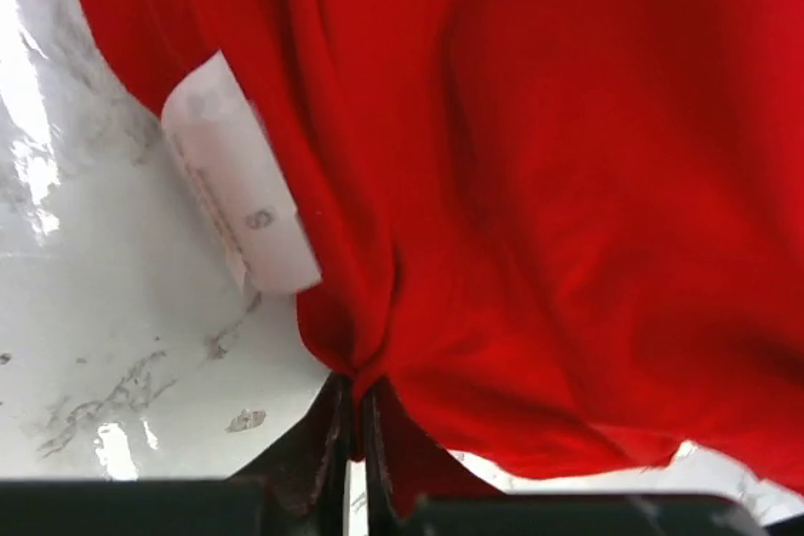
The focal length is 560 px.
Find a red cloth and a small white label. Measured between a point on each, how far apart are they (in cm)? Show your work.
Red cloth: at (547, 169), depth ≈ 12.0 cm
Small white label: at (217, 140), depth ≈ 10.4 cm
Difference in the image plane ≈ 6.7 cm
Depth difference = 12.0 - 10.4 = 1.6 cm
Distance = sqrt(difference in the image plane^2 + depth difference^2) = sqrt(6.7^2 + 1.6^2) = 6.9 cm
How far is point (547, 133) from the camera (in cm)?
11.6
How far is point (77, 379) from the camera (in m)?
0.13
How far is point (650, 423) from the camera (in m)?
0.18
